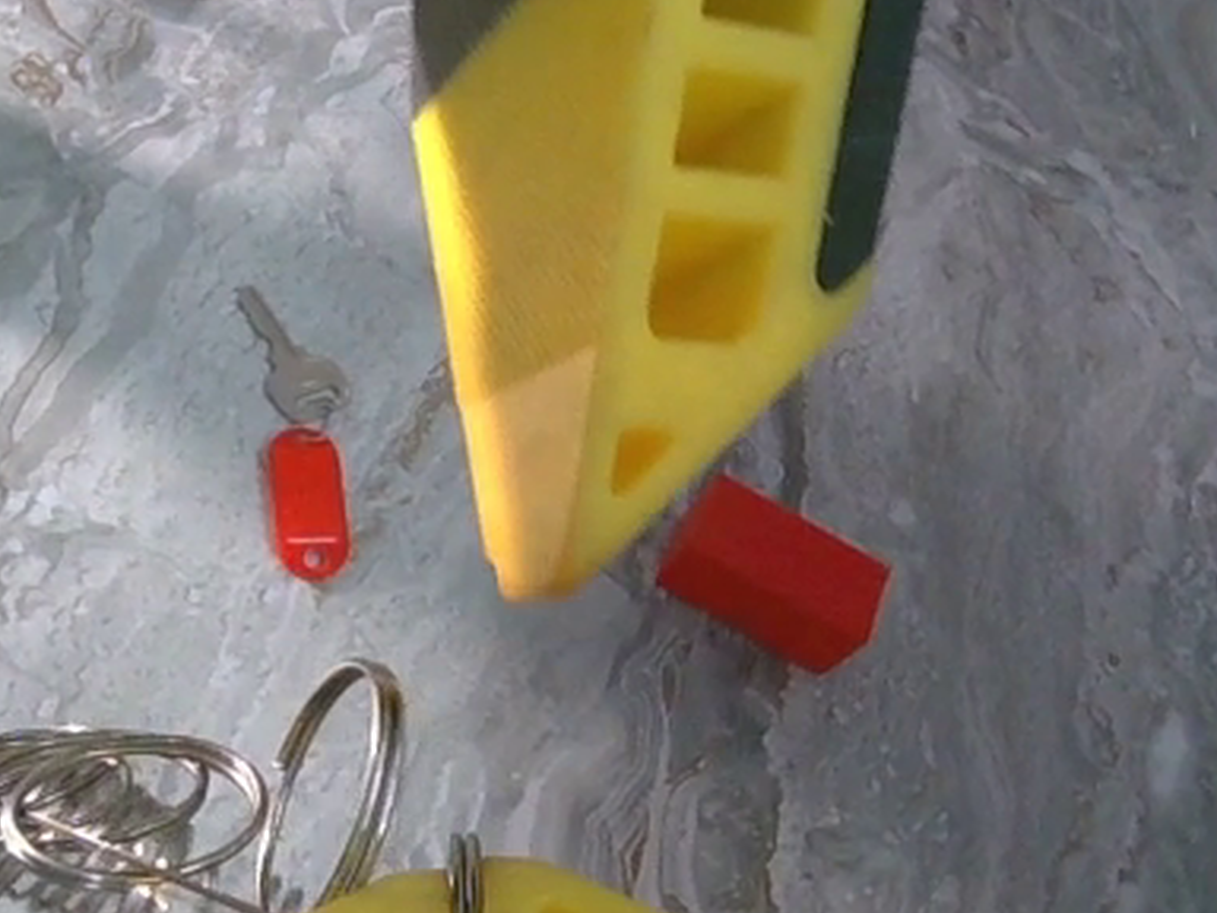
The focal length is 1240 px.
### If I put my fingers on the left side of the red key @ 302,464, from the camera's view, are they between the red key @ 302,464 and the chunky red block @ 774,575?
No.

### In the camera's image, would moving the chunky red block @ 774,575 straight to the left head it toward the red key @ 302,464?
Yes.

